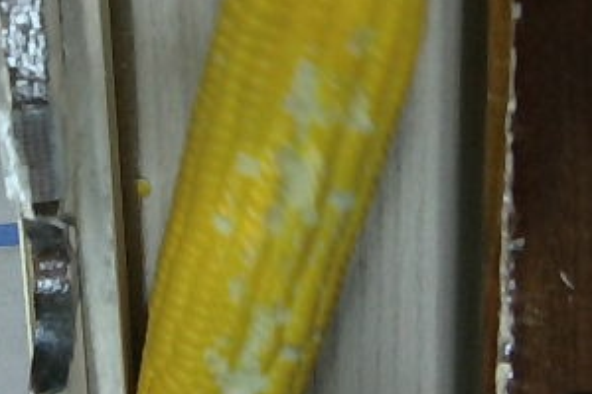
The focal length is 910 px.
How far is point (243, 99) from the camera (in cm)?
21.4
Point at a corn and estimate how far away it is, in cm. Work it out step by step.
Position in the image: (318, 36)
Endpoints: (170, 223), (344, 273)
Size in the image = sqrt((344 - 170)**2 + (273 - 223)**2) = 181 px
True size ~ 4.5 cm
Distance from the camera = focal length * true size / size in the image = 910 * 4.5 / 181 = 22.6 cm
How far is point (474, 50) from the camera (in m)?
0.252
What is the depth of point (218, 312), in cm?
22.1
